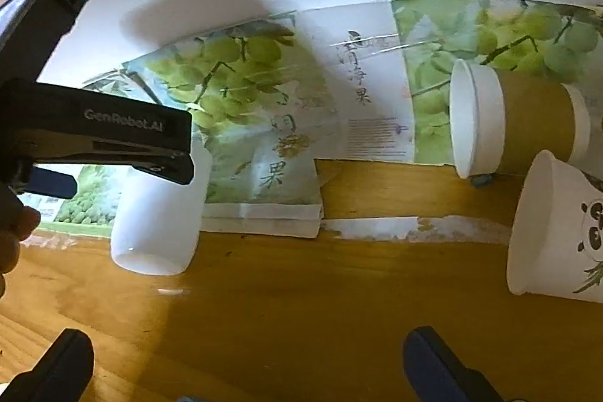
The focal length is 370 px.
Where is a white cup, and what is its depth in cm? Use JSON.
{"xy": [154, 233], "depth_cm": 23.6}
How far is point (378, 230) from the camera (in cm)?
22.2
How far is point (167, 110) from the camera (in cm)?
15.6
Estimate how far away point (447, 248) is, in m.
0.20
